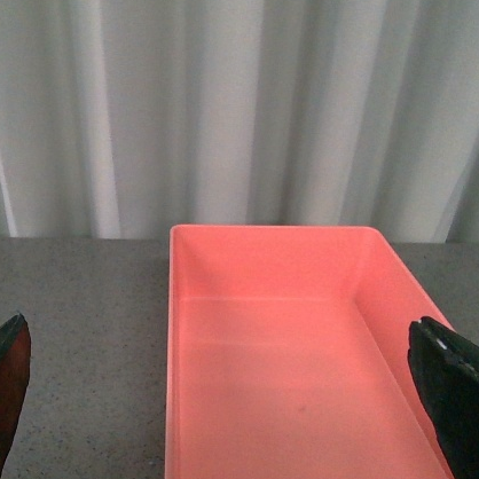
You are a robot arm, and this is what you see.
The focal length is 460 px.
> Would the gripper still be short of the bin at [265, 381] after advancing 20cm in the direction it points?
[A] Yes [B] No
A
> Where is the bin at [265, 381] left-right relative to the gripper fingers, and how far?
[A] 9cm right [B] 9cm left
A
